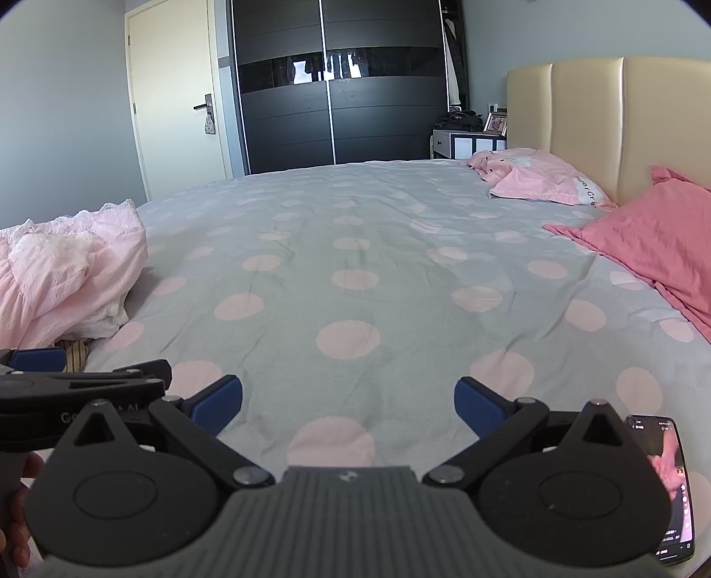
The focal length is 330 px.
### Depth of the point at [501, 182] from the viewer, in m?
About 0.928 m

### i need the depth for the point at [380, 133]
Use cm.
About 231.8 cm

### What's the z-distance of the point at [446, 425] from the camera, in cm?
About 26.6 cm

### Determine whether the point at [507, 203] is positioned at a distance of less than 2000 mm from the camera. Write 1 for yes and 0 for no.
1

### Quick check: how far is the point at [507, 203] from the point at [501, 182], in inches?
About 4.9 in

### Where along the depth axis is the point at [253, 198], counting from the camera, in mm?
About 1080 mm

